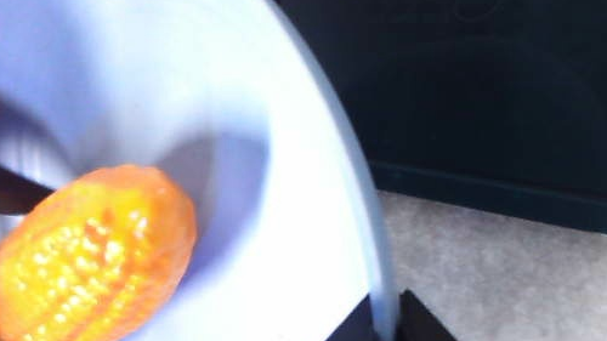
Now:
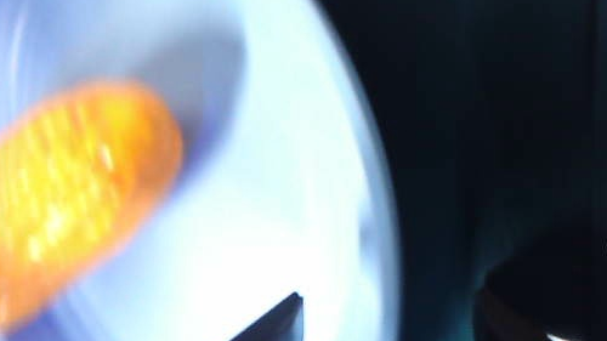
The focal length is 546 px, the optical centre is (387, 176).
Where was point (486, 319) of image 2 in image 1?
on the gripper
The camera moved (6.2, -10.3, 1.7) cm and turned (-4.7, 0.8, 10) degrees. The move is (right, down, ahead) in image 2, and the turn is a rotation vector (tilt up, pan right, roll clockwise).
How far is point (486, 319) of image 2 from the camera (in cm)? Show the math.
In image 1: it moves with the camera, so can't triangulate
Depth ≈ 10.5 cm
